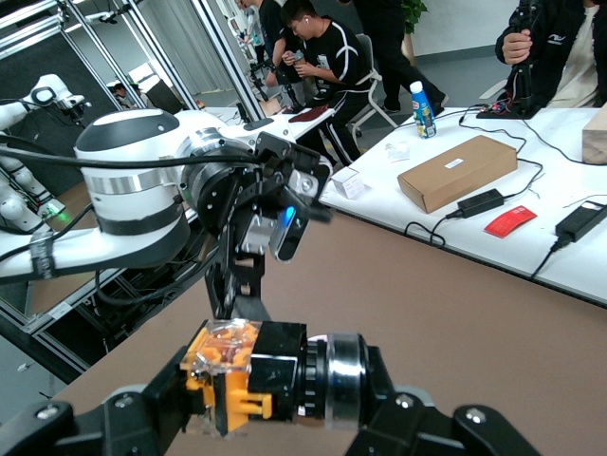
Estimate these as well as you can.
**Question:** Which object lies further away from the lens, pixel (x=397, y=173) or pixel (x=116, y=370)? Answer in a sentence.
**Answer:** Of pixel (x=397, y=173) and pixel (x=116, y=370), the more remote from the camera is pixel (x=397, y=173).

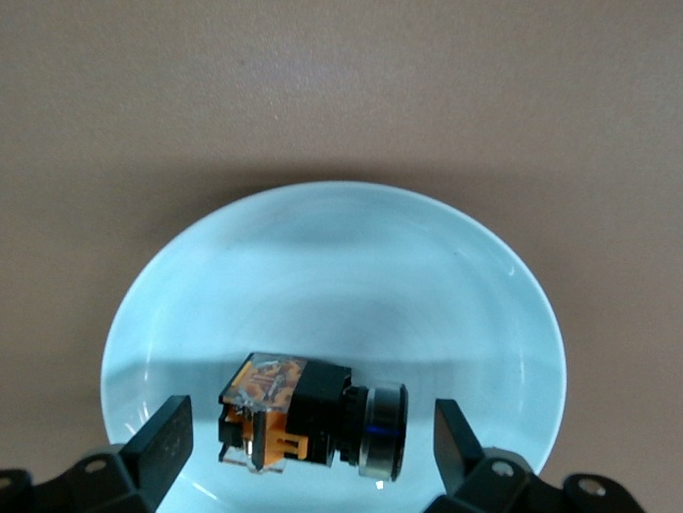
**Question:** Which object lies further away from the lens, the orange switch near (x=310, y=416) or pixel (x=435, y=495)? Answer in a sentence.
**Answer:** Of the orange switch near (x=310, y=416) and pixel (x=435, y=495), the more remote from the camera is pixel (x=435, y=495).

